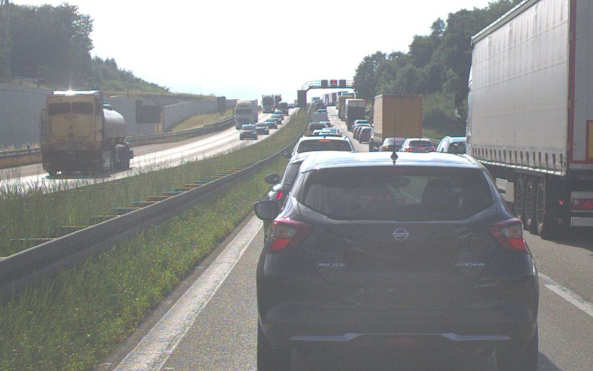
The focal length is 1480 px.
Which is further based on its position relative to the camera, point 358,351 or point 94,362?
point 94,362

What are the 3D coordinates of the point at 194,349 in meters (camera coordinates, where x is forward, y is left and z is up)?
(10.97, 0.75, -1.20)

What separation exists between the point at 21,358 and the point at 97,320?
2413 mm

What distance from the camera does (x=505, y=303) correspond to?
866 cm

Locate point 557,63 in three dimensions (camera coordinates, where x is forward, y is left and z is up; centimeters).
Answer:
(2312, -409, 189)

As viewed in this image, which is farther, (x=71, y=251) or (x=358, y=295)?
(x=71, y=251)

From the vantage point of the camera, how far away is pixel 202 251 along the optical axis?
61.9 feet

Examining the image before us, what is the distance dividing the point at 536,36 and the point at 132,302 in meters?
14.3

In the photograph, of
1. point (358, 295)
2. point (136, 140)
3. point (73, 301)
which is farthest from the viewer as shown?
point (136, 140)

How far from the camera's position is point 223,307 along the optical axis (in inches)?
544

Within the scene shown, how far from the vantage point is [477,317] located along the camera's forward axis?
28.0 ft

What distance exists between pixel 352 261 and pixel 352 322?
0.35 m

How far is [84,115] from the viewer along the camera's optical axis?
71.7m

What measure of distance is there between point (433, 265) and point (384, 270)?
1.02ft

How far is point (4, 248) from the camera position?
32.9 ft

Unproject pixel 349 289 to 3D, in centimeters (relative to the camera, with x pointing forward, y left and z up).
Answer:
(873, -31, -61)

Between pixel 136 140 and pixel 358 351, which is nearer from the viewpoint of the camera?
pixel 358 351

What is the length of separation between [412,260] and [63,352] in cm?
243

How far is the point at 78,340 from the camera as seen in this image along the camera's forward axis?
10.2 meters

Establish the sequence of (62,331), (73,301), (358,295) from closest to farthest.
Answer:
1. (358,295)
2. (62,331)
3. (73,301)

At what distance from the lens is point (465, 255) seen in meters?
8.66

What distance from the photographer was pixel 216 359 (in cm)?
1048

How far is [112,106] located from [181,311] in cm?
5737
